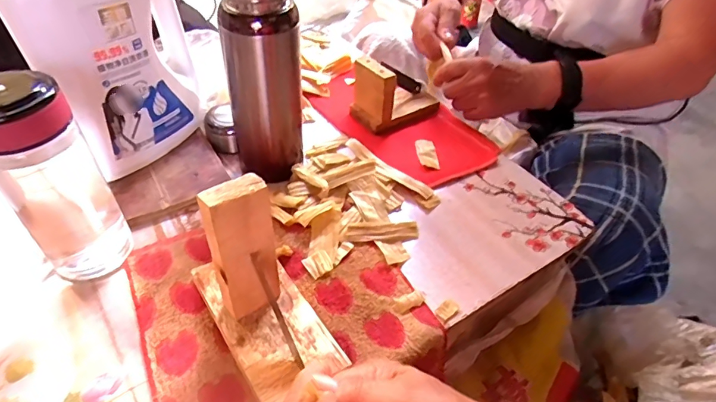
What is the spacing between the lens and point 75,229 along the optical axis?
0.343 meters

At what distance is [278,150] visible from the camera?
48.9 centimetres

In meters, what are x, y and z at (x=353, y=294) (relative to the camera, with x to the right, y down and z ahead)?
(-0.004, 0.085, 0.407)

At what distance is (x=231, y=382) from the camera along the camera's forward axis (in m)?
0.344

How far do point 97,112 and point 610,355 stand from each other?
70.1 centimetres

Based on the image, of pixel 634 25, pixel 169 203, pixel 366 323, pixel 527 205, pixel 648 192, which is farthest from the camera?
pixel 634 25

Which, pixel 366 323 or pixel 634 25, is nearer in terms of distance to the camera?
pixel 366 323

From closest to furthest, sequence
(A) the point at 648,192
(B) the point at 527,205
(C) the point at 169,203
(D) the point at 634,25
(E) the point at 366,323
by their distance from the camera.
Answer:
(E) the point at 366,323
(C) the point at 169,203
(B) the point at 527,205
(A) the point at 648,192
(D) the point at 634,25

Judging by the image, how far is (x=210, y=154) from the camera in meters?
0.515

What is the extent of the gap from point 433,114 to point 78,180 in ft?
1.404

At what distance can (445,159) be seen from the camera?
1.792 ft

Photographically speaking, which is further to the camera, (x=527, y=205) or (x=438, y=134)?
(x=438, y=134)

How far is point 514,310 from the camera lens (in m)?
0.493

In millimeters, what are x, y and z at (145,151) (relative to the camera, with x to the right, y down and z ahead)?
(-225, -52, 474)

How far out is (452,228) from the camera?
18.73 inches

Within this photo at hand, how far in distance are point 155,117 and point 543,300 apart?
1.504 feet

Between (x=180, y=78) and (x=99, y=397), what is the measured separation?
327 mm

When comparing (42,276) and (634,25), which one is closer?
(42,276)

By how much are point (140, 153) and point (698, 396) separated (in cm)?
70.1

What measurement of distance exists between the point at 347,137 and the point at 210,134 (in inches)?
6.54

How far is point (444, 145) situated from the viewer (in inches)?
22.12

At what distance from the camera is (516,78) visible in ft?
1.889

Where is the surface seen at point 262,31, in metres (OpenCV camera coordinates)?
(-0.085, -0.152, 0.401)
